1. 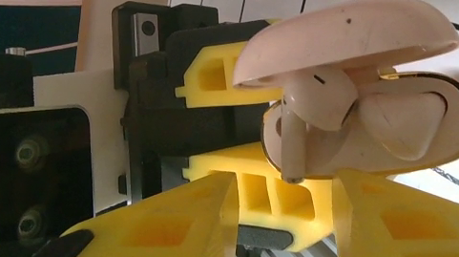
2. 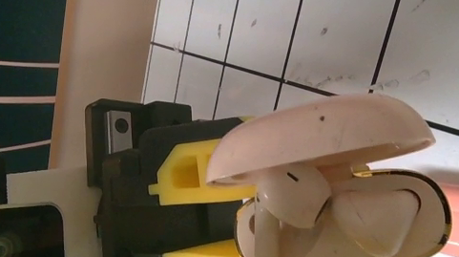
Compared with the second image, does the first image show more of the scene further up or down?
down
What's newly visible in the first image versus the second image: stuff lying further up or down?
down
